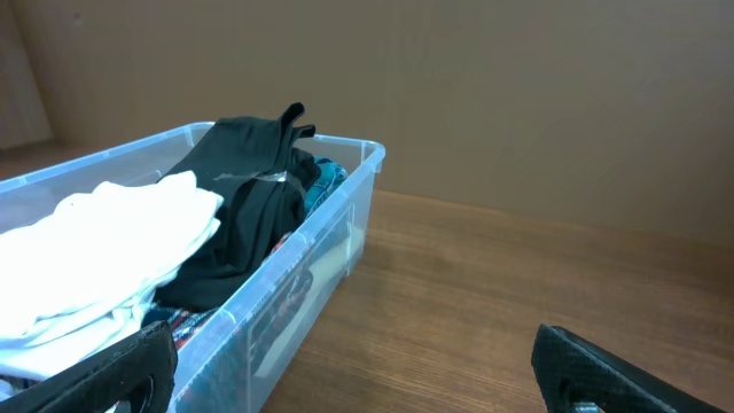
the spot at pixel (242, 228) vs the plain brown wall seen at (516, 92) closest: The spot at pixel (242, 228)
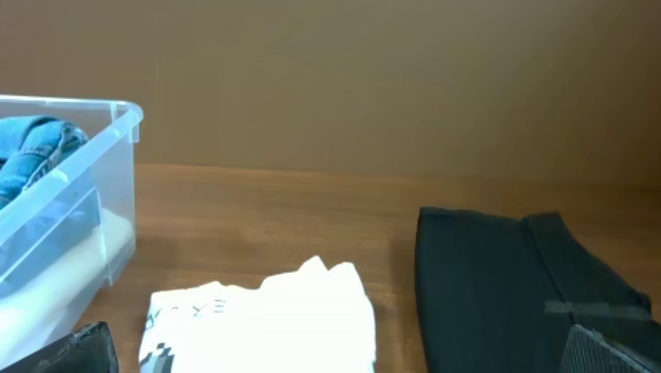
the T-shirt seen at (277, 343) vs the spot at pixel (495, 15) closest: The T-shirt seen at (277, 343)
